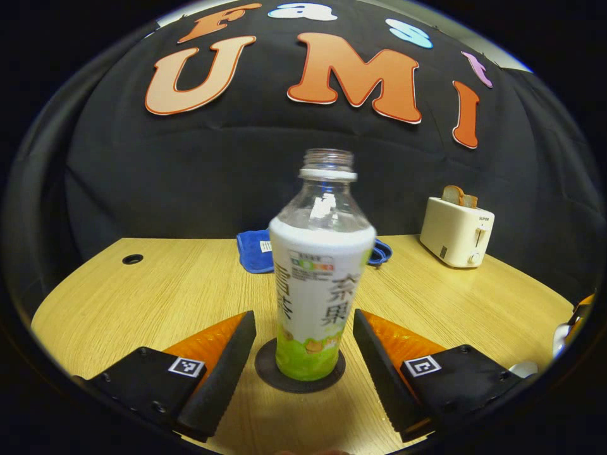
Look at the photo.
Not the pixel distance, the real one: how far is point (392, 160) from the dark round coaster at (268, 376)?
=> 545 millimetres.
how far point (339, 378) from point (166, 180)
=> 517 millimetres.
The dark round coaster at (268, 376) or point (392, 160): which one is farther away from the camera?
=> Point (392, 160).
